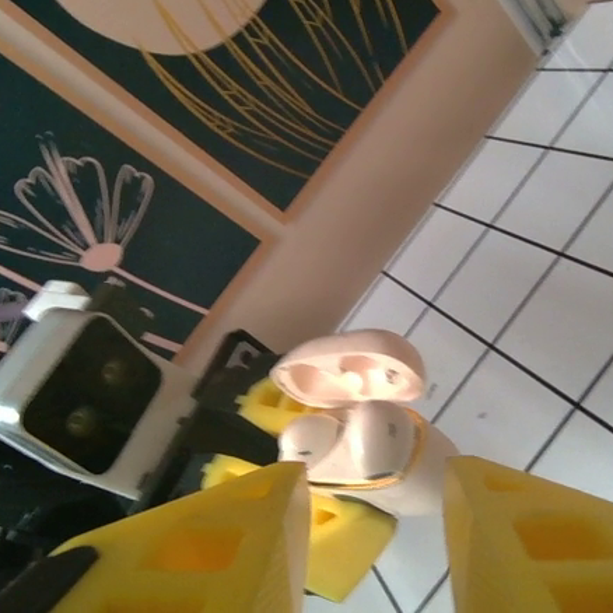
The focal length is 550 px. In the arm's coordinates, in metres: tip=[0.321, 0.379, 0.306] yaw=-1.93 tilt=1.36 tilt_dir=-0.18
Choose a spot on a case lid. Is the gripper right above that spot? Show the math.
Case lid: pixel (370, 364)
Going straight down, the gripper lands: below the picture
Gap right in the picture: about -0.019 m
Gap up in the picture: about 0.051 m
Picture right, in the arm's axes = (cos(yaw), sin(yaw)) = (cos(-1.93), sin(-1.93)) = (-0.352, -0.936)
Picture up, in the arm's axes = (-sin(yaw), cos(yaw)) = (0.936, -0.352)
Move = gap right * picture right + gap up * picture up = -0.019 * (-0.352, -0.936) + 0.051 * (0.936, -0.352) = (0.054, 0.000) m
Goal = tip + move = (0.321, 0.379) + (0.054, 0.000) = (0.375, 0.379) m
Distance to move = sqrt(0.054^2 + 0.000^2) = 0.054 m
Lined up (within 0.02 m)? 0.054 >= 0.02, so no
